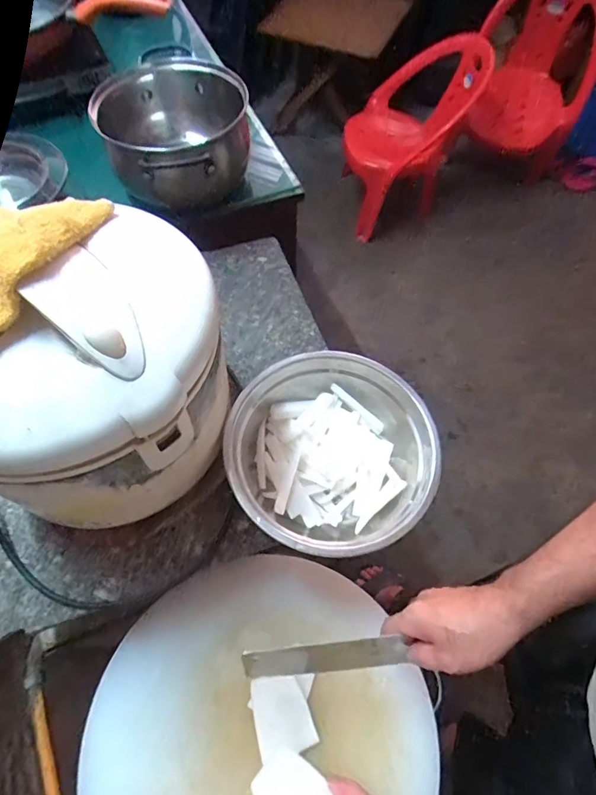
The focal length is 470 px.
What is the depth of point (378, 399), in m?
0.49
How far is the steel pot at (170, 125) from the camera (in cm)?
69.7
